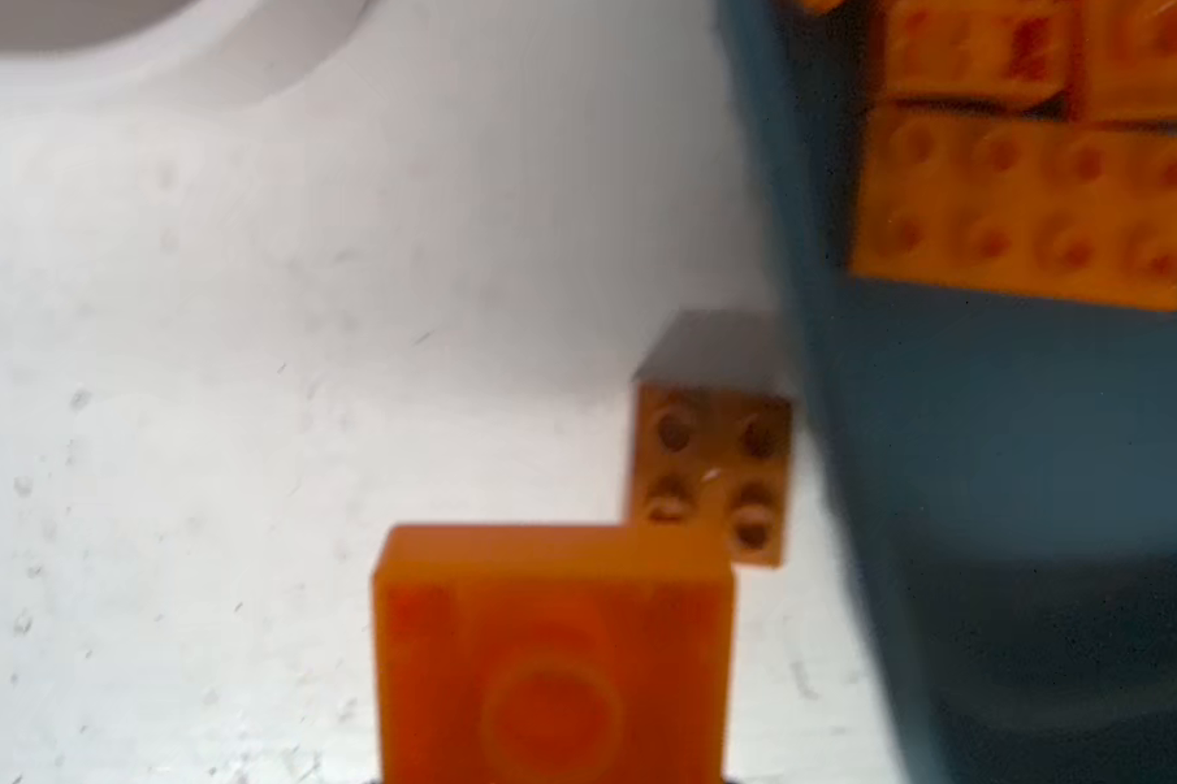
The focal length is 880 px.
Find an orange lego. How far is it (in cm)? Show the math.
Location: (1026, 207)
Endpoints: (1019, 293), (1037, 120)
Size in the image = sqrt((1037 - 1019)**2 + (293 - 120)**2) = 174 px
Actual size ~ 3.2 cm
Depth = focal length * actual size / size in the image = 880 * 3.2 / 174 = 16.2 cm
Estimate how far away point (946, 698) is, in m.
0.18
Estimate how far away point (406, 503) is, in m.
0.19
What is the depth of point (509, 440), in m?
0.19
